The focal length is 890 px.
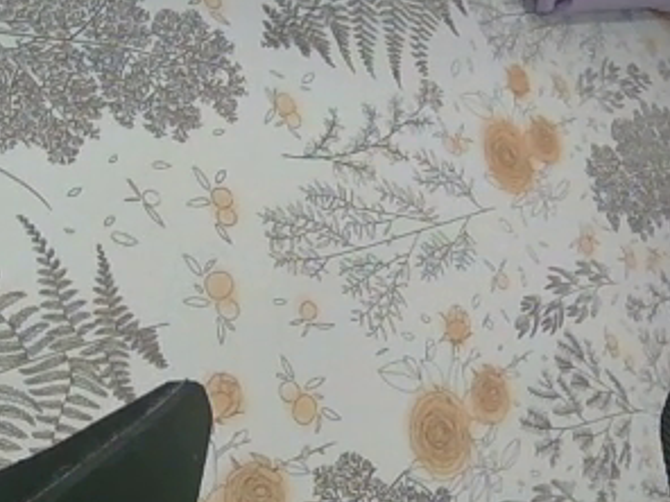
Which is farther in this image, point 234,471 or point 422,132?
point 422,132

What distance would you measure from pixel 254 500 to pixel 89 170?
0.14m

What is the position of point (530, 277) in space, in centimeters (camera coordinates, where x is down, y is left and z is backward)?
(1.4, -10.8, -48.0)

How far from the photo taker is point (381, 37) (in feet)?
1.49

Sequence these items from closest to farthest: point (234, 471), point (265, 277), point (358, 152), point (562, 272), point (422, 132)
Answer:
1. point (234, 471)
2. point (265, 277)
3. point (358, 152)
4. point (422, 132)
5. point (562, 272)

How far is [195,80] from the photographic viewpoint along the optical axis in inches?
14.65

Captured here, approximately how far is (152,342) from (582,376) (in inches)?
10.33

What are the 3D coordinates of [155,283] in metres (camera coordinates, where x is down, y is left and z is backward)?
(0.012, 0.065, -0.336)

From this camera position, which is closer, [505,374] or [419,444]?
[419,444]

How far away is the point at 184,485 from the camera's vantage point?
0.461 ft

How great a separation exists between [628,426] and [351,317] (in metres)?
0.21

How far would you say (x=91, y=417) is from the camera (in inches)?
12.06

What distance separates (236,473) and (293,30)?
20.2 cm

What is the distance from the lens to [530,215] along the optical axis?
0.49 m

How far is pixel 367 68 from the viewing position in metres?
0.44

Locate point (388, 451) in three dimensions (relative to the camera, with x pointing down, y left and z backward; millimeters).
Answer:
(87, -23, -383)

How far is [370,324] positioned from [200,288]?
8.5 cm

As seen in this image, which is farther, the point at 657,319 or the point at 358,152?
the point at 657,319

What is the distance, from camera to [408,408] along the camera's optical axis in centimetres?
39.8

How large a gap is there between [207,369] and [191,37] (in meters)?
0.14

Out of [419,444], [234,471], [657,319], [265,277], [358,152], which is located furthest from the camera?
[657,319]

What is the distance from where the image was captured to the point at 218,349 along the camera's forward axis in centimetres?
34.4

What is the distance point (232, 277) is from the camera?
1.173ft
